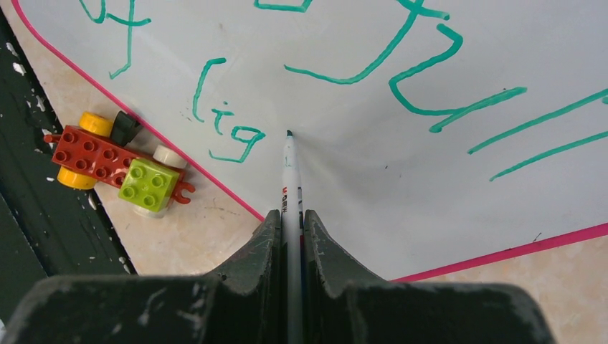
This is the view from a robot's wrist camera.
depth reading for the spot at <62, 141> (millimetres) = 239
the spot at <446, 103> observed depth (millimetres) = 133
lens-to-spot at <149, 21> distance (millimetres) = 178
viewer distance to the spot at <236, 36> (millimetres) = 158
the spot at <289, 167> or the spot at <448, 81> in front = spot at <448, 81>
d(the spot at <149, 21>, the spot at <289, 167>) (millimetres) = 119
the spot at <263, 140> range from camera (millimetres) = 199
